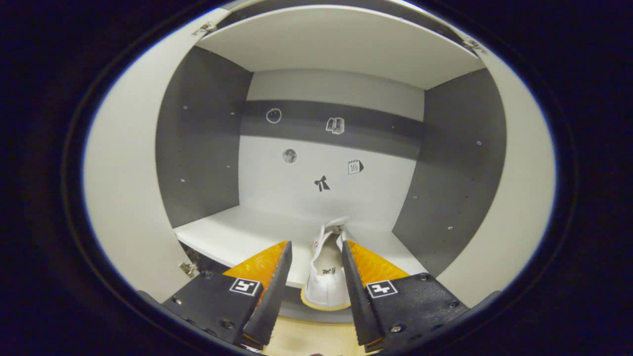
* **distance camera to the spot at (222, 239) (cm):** 24.8
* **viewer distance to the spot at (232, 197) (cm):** 42.4
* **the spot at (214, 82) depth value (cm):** 22.0
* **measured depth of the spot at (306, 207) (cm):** 44.9
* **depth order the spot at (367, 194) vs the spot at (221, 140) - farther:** spot at (367, 194)
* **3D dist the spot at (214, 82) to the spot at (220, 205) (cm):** 35.4
